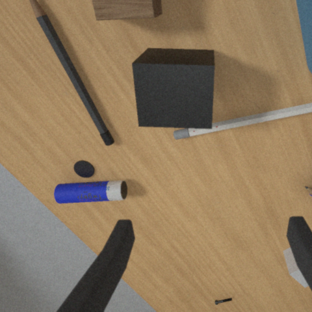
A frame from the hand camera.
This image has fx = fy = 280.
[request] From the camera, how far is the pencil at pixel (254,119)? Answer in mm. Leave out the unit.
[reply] 235
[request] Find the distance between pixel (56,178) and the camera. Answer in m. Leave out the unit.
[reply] 0.318
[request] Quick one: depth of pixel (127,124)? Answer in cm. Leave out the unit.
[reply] 26.9
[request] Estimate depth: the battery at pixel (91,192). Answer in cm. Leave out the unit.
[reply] 29.5
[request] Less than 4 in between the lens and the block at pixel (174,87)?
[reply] no
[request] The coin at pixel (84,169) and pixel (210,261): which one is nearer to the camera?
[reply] coin at pixel (84,169)
